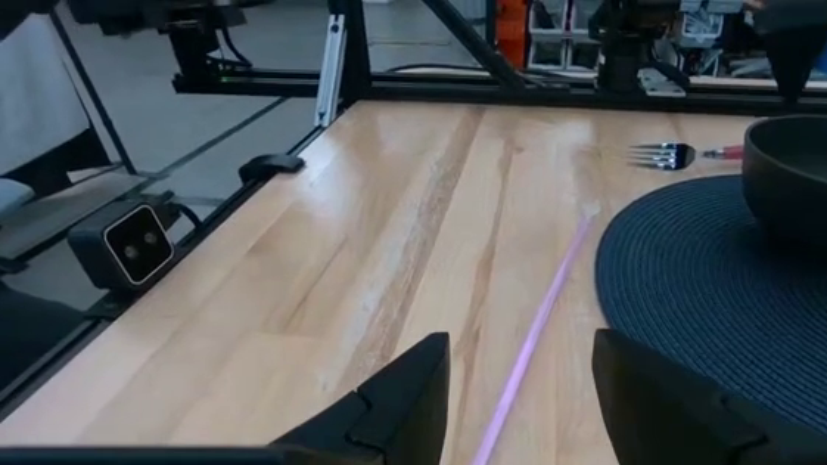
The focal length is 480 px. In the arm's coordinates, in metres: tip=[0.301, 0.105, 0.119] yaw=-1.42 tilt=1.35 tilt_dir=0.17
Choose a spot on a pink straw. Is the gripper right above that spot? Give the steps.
Pink straw: at (538, 324)
Where the gripper would land: below the image
Error right in the image ≈ 0.026 m
Error up in the image ≈ 0.150 m
Image right, in the arm's axes = (cos(yaw), sin(yaw)) = (cos(-1.42), sin(-1.42)) = (0.150, -0.989)
Image up, in the arm's axes = (-sin(yaw), cos(yaw)) = (0.989, 0.150)
Move = error right × image right + error up × image up = 0.026 × (0.150, -0.989) + 0.150 × (0.989, 0.150) = (0.152, -0.003) m
Goal = tip + move = (0.301, 0.105) + (0.152, -0.003) = (0.453, 0.102) m
Length of the move = √(0.152² + (-0.003)²) = 0.152 m
Lined up (within 0.02 m)? 0.152 ≥ 0.02, so no
